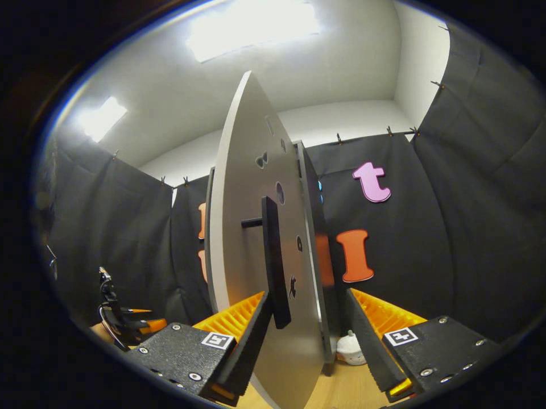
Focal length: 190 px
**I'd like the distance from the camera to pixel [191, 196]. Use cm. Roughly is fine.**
Depth: 102 centimetres.

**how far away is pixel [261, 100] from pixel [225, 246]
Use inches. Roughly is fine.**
12 inches

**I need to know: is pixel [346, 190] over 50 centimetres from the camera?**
Yes

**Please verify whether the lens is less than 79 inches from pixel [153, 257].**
Yes

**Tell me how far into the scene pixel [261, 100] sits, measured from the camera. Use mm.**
About 294 millimetres.

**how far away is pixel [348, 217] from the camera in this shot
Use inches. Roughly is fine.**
The camera is 28 inches from pixel [348, 217].

